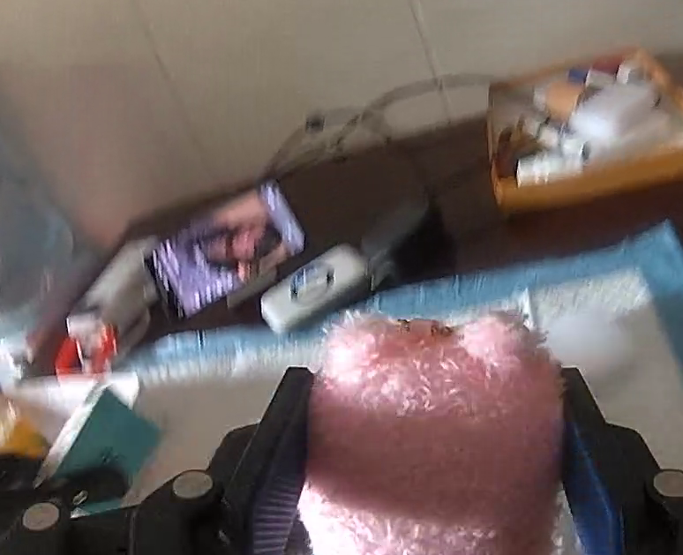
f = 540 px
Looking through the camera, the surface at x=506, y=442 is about 9.9 cm away.
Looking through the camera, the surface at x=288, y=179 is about 75.9 cm away.
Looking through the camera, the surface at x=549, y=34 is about 62.5 cm away.
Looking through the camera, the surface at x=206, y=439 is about 39.5 cm away.
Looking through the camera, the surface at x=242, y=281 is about 53.4 cm away.
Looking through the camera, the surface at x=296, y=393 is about 11.2 cm away.
